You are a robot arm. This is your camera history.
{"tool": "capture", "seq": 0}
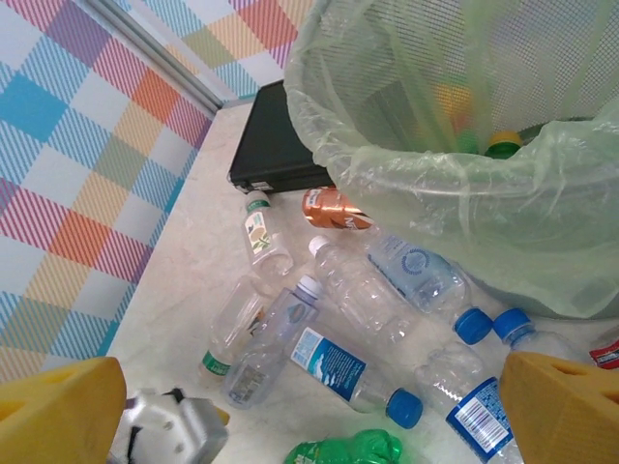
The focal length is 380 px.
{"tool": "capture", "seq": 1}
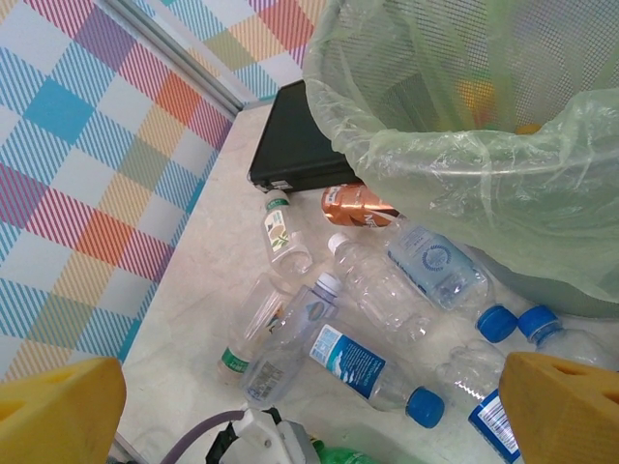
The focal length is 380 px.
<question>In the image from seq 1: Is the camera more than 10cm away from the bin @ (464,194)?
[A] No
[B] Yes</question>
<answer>[B]</answer>
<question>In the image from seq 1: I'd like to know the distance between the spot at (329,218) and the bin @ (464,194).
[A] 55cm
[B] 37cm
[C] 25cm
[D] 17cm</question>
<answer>[B]</answer>
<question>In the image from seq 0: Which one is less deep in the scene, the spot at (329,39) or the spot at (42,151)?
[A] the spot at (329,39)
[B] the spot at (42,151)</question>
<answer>[A]</answer>
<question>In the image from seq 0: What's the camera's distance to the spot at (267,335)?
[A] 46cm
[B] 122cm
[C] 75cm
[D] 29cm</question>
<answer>[A]</answer>
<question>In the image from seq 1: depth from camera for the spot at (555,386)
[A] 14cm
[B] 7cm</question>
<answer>[B]</answer>
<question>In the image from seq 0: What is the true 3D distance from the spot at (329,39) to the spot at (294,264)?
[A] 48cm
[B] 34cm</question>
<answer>[B]</answer>
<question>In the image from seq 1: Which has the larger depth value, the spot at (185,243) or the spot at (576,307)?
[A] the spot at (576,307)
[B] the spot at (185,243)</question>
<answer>[B]</answer>
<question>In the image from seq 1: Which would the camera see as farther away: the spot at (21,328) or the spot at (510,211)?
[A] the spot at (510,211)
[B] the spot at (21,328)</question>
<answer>[B]</answer>
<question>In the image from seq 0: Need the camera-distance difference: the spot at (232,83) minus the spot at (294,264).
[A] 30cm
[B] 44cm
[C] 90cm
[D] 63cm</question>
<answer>[A]</answer>
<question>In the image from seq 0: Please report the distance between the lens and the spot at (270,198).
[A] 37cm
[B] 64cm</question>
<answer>[B]</answer>
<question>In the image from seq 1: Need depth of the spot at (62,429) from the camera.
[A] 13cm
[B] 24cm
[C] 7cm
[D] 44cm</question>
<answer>[C]</answer>
